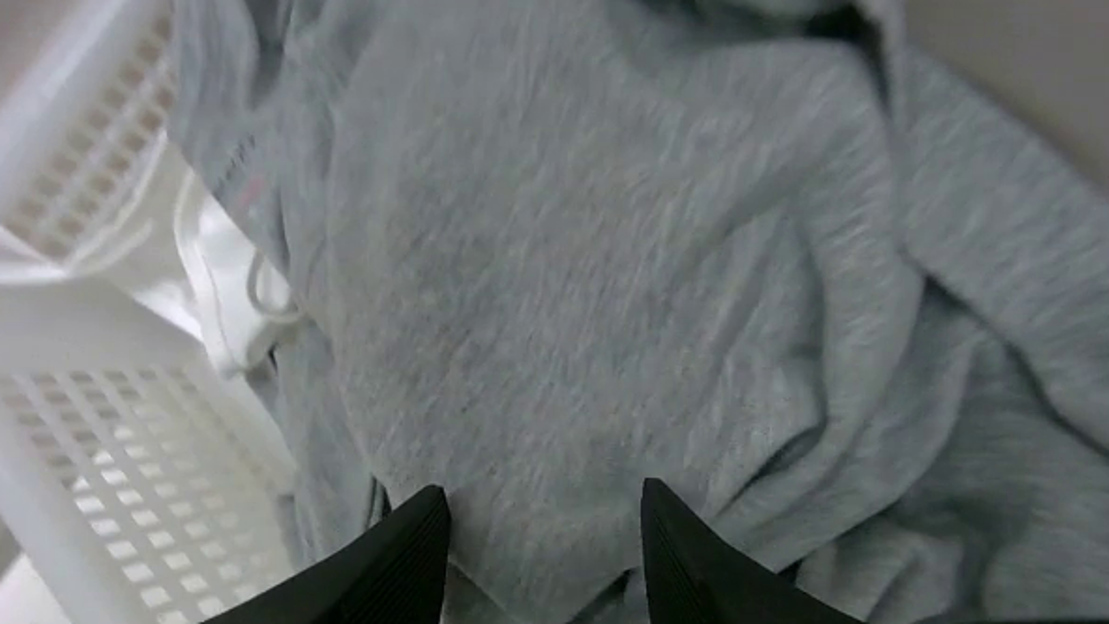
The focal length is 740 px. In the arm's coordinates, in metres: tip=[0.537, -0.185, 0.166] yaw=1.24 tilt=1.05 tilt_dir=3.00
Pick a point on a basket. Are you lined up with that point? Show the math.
Basket: at (133, 467)
Spot straight below the gripper: (554, 499)
Offset right in the image ≈ -0.189 m
Offset up in the image ≈ 0.015 m
Image right, in the arm's axes = (cos(yaw), sin(yaw)) = (cos(1.24), sin(1.24)) = (0.325, 0.946)
Image up, in the arm's axes = (-sin(yaw), cos(yaw)) = (-0.946, 0.325)
Move = offset right · image right + offset up · image up = -0.189 · (0.325, 0.946) + 0.015 · (-0.946, 0.325) = (-0.076, -0.174) m
New position = tip + move = (0.537, -0.185) + (-0.076, -0.174) = (0.461, -0.359) m
Distance to move = √((-0.076)² + (-0.174)²) = 0.190 m
Lined up (within 0.02 m)? 0.190 ≥ 0.02, so no
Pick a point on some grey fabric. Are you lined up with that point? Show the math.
Grey fabric: at (604, 237)
Spot straight below the gripper: (554, 499)
Offset right in the image ≈ 0.013 m
Offset up in the image ≈ 0.055 m
Image right, in the arm's axes = (cos(yaw), sin(yaw)) = (cos(1.24), sin(1.24)) = (0.325, 0.946)
Image up, in the arm's axes = (-sin(yaw), cos(yaw)) = (-0.946, 0.325)
Move = offset right · image right + offset up · image up = 0.013 · (0.325, 0.946) + 0.055 · (-0.946, 0.325) = (-0.048, 0.030) m
New position = tip + move = (0.537, -0.185) + (-0.048, 0.030) = (0.489, -0.155) m
Distance to move = √((-0.048)² + 0.030²) = 0.057 m
Lined up (within 0.02 m)? 0.057 ≥ 0.02, so no
